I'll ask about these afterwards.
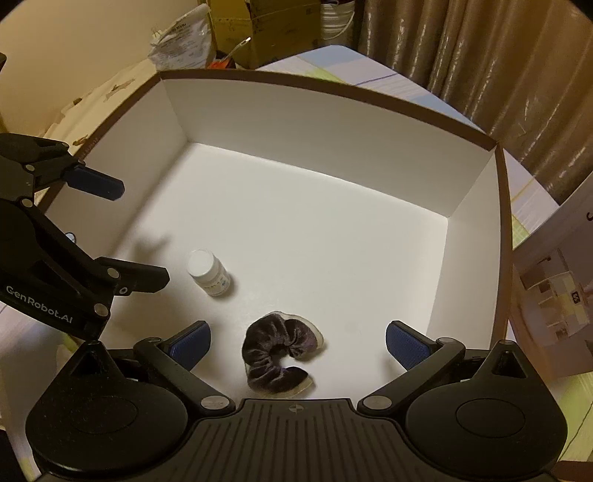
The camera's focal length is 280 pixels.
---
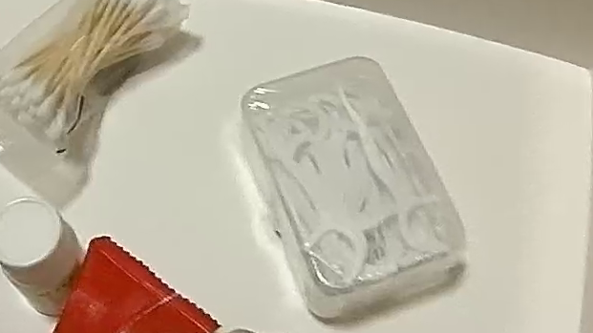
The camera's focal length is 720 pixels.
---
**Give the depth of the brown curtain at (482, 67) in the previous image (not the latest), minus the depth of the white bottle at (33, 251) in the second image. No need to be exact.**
0.57 m

